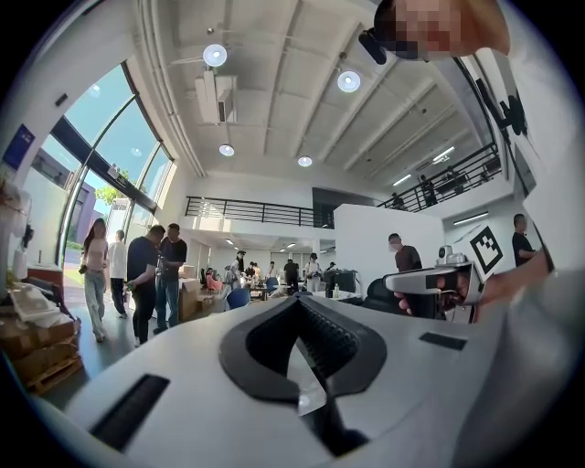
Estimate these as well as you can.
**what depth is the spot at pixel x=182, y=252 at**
Roughly 5.9 feet

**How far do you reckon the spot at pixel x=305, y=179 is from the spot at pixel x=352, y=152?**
Roughly 8.5 feet

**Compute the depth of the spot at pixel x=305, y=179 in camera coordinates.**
Roughly 20.1 feet

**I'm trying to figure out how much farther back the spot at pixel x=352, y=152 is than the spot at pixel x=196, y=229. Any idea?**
Roughly 4.3 feet

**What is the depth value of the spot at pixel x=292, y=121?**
Roughly 14.3 feet

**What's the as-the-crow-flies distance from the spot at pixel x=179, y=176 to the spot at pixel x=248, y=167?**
Roughly 9.0 feet

